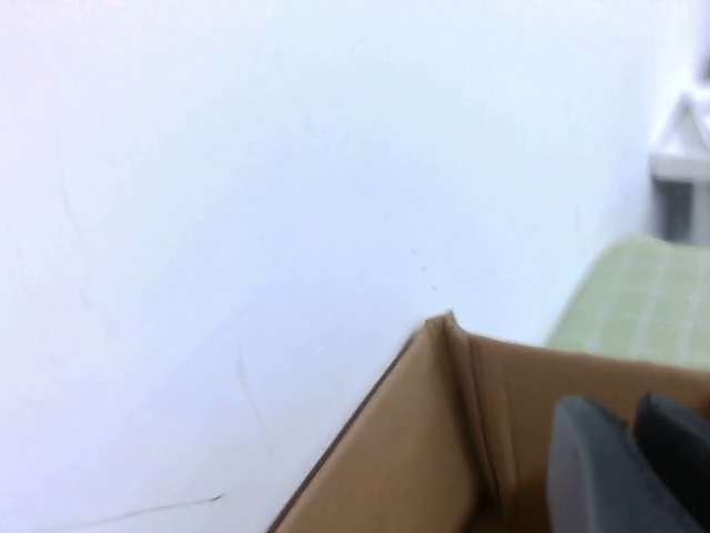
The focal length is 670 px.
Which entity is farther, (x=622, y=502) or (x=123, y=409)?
(x=123, y=409)

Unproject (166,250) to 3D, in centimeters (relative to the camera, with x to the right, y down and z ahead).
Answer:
(-7.8, -1.1, 28.4)

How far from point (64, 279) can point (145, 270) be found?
1.37 inches

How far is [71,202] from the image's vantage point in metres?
0.246

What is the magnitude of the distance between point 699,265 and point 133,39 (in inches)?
28.68

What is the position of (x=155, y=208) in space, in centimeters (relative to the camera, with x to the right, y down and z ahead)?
(-8.0, -2.8, 27.6)

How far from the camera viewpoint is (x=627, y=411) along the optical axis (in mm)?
420

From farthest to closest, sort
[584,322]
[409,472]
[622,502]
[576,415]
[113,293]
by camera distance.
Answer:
[584,322] > [409,472] > [113,293] > [576,415] > [622,502]

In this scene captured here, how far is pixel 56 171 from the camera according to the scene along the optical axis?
0.240 meters

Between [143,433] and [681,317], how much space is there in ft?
2.028

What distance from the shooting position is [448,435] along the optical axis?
49.2cm

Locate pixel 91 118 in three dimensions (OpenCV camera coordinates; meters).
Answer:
(-0.095, -0.057, 0.247)

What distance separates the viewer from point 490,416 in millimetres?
490

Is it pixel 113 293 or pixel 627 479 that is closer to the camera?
pixel 627 479

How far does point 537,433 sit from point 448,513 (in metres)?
0.088

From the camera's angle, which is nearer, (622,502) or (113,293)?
(622,502)

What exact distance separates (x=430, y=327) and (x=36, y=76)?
31.7 cm

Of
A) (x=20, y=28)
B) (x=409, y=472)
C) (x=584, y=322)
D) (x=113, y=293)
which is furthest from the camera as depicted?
(x=584, y=322)

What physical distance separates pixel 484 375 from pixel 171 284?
270 millimetres

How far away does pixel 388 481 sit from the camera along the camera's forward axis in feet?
1.447

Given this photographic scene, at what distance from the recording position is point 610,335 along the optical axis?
28.21 inches

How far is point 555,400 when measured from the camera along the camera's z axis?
45.3 centimetres

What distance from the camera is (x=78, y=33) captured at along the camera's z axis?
23.7 centimetres
